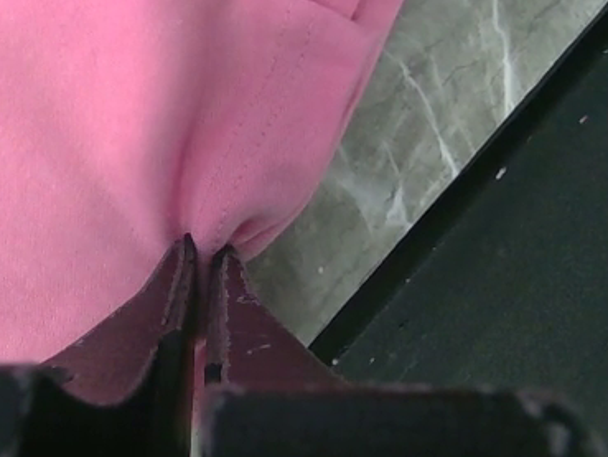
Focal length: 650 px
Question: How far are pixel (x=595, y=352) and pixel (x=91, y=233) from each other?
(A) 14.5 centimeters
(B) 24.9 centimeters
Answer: A

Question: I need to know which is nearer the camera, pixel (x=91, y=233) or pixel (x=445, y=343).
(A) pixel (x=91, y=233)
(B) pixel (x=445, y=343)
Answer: A

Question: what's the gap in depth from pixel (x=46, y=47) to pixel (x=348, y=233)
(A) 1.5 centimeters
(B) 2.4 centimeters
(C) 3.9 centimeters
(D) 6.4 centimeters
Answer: C

